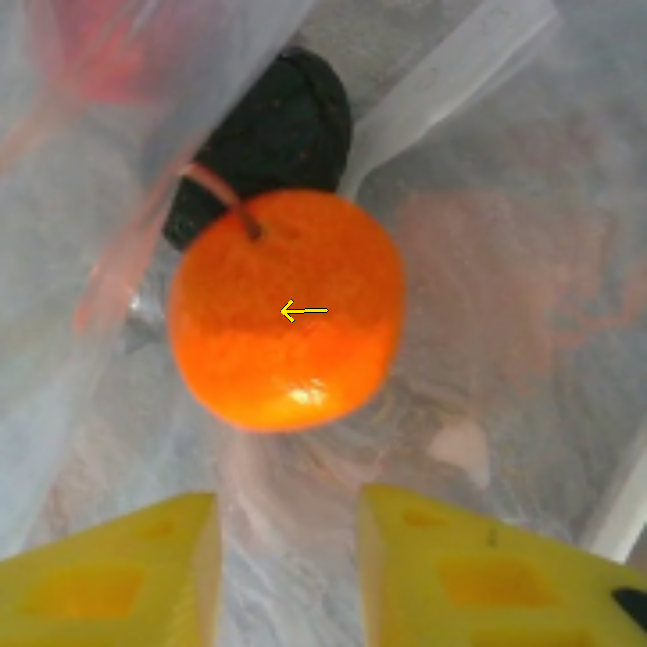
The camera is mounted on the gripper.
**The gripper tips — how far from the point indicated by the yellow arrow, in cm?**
6.7cm.

